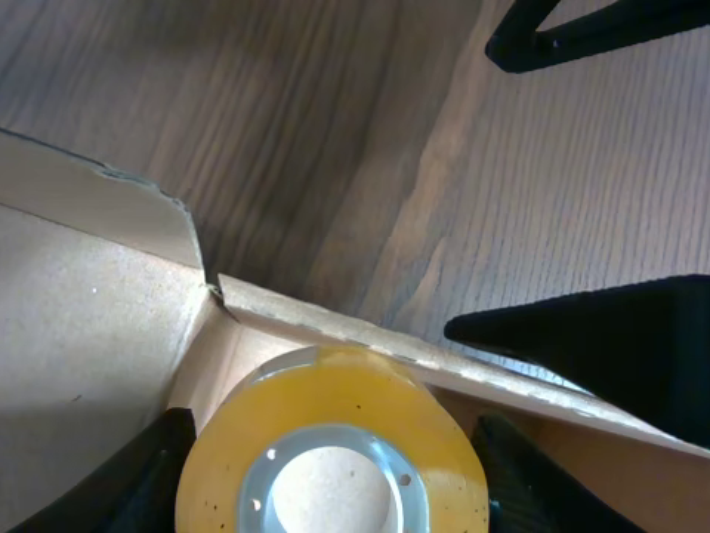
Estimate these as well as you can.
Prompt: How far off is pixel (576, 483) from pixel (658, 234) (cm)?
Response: The distance is about 21.0 cm.

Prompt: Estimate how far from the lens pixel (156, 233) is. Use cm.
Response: Pixel (156, 233) sits about 8.0 cm away.

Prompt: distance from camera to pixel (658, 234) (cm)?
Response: The depth is 23.7 cm.

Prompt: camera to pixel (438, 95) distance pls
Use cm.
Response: Maybe 22.8 cm.

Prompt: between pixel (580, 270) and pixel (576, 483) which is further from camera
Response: Pixel (580, 270) is further away.

